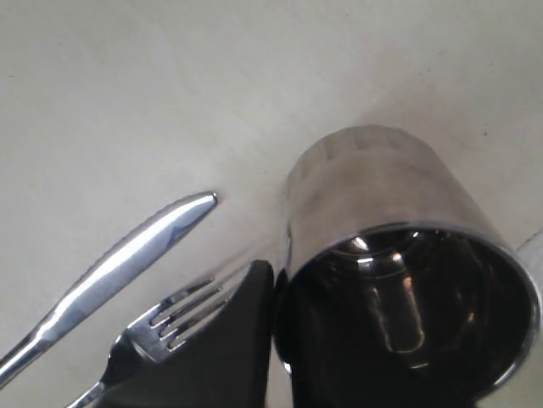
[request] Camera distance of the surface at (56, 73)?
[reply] 19.2 cm
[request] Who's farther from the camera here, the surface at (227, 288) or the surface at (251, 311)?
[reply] The surface at (227, 288)
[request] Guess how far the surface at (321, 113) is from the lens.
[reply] 19.5 cm
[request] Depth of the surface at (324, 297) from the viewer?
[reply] 9.5 cm
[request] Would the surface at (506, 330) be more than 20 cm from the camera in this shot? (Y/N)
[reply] N
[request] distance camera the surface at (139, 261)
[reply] 19.6 cm
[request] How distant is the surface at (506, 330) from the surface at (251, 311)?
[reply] 7.6 cm
